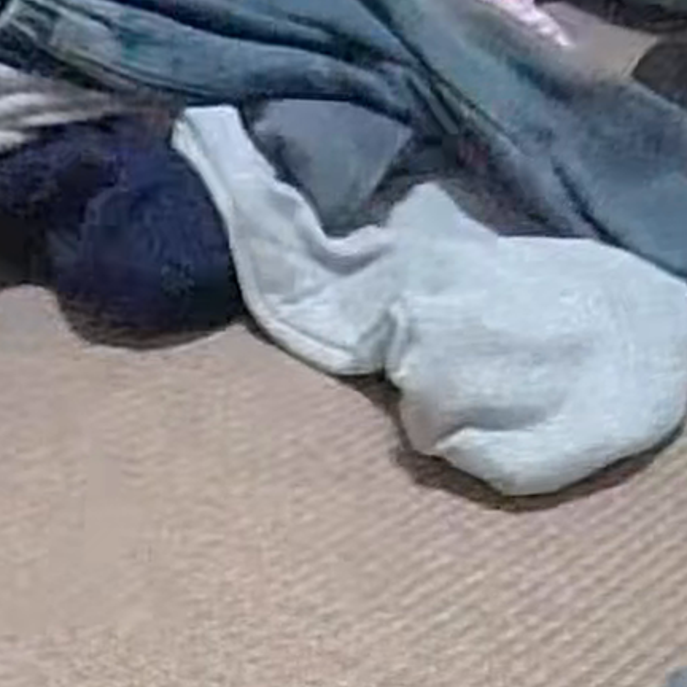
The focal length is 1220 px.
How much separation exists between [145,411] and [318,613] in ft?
0.537

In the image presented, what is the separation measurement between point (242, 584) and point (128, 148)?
27.5cm

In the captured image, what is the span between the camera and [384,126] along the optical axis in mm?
747

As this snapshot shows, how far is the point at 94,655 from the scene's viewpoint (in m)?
0.517

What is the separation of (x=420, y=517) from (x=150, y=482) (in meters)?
0.131

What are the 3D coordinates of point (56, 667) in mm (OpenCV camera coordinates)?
(-116, 133, 511)

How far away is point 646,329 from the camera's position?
2.120 ft

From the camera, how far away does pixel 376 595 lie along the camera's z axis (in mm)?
542

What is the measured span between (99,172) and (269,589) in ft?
0.896

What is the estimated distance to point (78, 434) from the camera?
62.6cm

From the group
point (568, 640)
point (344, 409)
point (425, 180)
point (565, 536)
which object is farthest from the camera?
point (425, 180)

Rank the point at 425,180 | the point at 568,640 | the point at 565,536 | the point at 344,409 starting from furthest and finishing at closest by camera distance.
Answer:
the point at 425,180
the point at 344,409
the point at 565,536
the point at 568,640

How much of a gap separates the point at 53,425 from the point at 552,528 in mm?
253

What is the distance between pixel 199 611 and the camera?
21.10 inches

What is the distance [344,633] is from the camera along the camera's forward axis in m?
0.525

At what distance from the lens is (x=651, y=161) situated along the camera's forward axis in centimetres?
73.3

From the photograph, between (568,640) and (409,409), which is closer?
(568,640)

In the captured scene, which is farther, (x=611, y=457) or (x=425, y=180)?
(x=425, y=180)

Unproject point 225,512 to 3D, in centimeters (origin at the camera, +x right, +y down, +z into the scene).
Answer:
(-5.5, 8.1, 58.6)

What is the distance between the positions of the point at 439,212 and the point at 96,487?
281mm

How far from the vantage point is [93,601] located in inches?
21.27

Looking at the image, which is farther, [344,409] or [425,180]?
[425,180]

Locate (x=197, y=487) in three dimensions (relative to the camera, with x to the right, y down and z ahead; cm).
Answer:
(-6.9, 7.0, 60.0)
